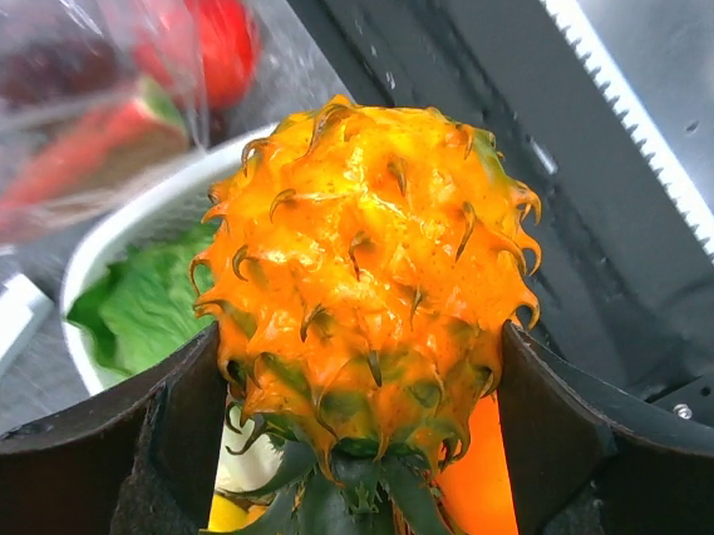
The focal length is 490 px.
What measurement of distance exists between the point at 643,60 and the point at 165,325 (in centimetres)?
33.3

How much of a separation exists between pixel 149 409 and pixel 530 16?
32.8 cm

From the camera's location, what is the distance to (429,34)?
0.326m

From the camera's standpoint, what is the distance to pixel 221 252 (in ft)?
0.423

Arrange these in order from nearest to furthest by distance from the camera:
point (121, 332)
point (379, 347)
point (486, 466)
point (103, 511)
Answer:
point (103, 511), point (379, 347), point (486, 466), point (121, 332)

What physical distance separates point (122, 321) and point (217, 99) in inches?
5.92

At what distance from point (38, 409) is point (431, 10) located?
1.471 feet

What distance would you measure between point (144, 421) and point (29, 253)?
0.400 m

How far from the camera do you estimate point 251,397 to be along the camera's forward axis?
0.394 feet

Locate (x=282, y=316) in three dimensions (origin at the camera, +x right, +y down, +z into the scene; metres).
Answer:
(-0.017, 0.012, 0.116)

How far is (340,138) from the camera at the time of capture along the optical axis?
125 mm

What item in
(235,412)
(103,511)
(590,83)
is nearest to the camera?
(103,511)

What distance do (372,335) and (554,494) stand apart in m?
0.049

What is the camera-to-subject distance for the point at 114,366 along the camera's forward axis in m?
0.292

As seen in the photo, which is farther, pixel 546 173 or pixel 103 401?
pixel 546 173

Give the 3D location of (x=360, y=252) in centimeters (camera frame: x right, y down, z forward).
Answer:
(0.1, -0.3, 11.4)

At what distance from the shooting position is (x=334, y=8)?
1.103ft

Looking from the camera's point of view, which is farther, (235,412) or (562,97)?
(562,97)

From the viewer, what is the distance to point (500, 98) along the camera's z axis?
1.059 feet

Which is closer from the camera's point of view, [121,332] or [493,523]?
[493,523]

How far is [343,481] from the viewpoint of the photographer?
120 mm

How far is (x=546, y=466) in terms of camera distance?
98 millimetres

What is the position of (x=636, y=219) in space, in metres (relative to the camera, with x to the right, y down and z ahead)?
(0.185, -0.031, 0.317)
